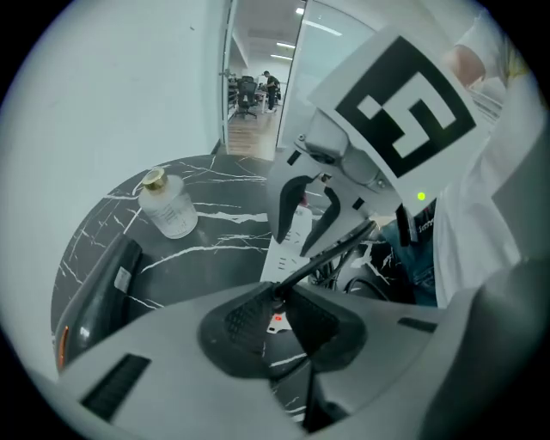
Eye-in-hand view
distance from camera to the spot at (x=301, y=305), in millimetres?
Around 90 millimetres.
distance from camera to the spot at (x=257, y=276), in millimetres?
Around 172 millimetres.
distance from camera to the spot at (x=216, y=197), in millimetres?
Around 246 millimetres.
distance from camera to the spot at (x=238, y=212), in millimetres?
Around 232 millimetres.
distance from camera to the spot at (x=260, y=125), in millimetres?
Around 2748 millimetres.
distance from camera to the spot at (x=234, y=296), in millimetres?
Around 81 millimetres.
